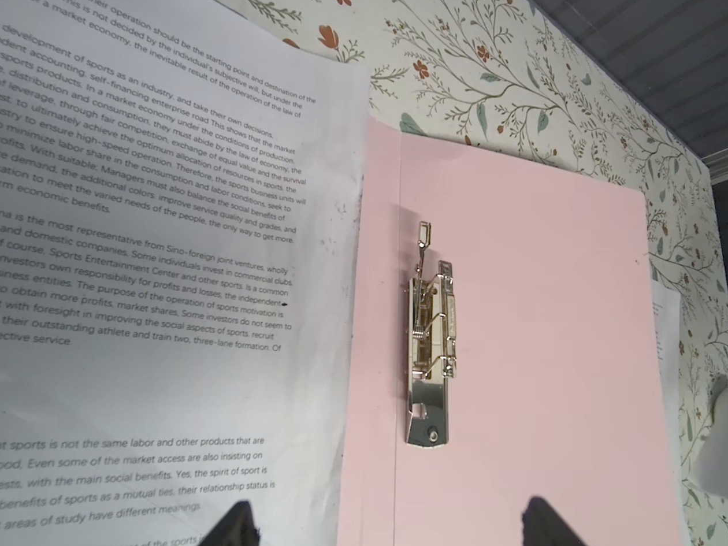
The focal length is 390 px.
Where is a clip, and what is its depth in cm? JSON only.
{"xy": [431, 307], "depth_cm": 24.8}
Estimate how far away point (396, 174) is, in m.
0.272
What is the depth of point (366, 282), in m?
0.243
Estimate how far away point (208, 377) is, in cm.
18.5
